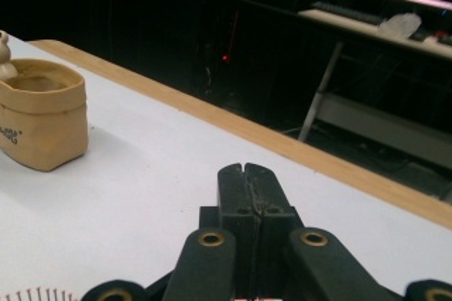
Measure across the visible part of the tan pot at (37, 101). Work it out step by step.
True size ≈ 10.2 cm
Edges: (35, 60), (40, 170)
Apparent size = √((40 − 35)² + (170 − 60)²) = 110 px
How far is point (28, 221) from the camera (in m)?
0.229
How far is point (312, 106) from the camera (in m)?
1.604
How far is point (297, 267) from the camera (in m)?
0.065
